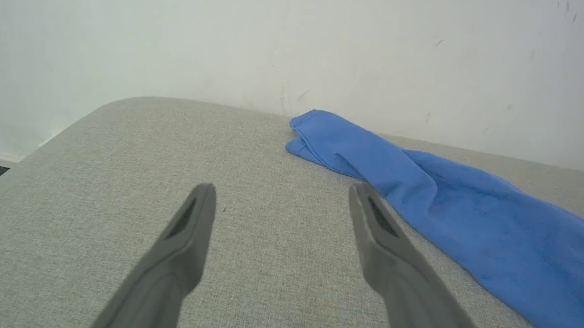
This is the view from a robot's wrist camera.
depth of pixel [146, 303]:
0.066 m
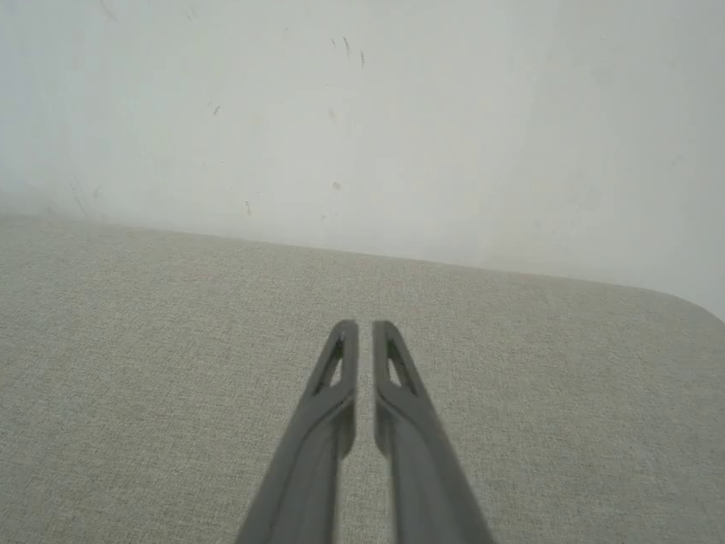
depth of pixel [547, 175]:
0.510 m
